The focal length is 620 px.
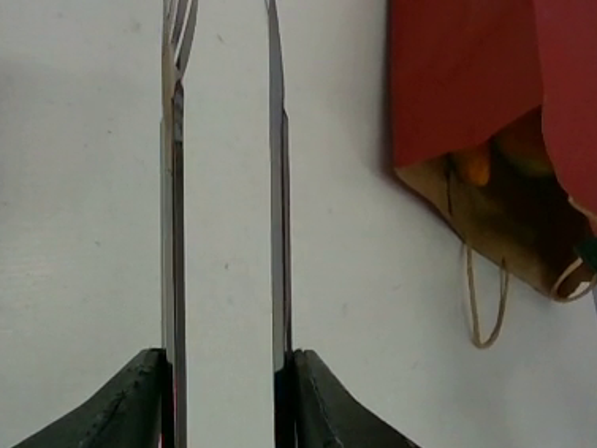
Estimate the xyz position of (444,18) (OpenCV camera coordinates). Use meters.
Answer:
(0.108, -0.153, 0.473)

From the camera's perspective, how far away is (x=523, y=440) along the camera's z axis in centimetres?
54.4

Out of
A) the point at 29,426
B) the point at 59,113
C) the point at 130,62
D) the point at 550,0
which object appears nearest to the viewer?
the point at 29,426

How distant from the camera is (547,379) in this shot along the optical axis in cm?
60.5

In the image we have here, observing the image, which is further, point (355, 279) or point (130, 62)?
point (355, 279)

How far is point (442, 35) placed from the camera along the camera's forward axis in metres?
0.466

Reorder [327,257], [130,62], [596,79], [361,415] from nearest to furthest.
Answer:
1. [361,415]
2. [130,62]
3. [327,257]
4. [596,79]

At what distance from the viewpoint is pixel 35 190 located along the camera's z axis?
267 millimetres

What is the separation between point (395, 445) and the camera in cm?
8.7

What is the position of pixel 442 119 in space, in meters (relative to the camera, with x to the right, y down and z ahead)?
(0.100, -0.072, 0.439)

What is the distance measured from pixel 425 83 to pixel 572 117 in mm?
104

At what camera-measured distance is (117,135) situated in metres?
0.305

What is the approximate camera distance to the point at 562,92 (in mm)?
422

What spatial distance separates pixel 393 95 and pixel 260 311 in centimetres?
21.9

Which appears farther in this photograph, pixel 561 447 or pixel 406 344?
pixel 561 447

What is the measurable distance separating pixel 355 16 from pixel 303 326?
25.5cm

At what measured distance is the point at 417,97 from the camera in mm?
462

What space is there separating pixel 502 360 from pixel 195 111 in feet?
1.185

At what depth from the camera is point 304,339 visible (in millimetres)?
370

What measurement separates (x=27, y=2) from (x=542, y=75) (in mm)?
298

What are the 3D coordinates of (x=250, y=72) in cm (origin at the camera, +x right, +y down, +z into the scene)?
(-3.0, -9.4, 38.7)

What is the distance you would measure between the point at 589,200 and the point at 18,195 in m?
0.396

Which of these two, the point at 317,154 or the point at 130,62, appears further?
the point at 317,154
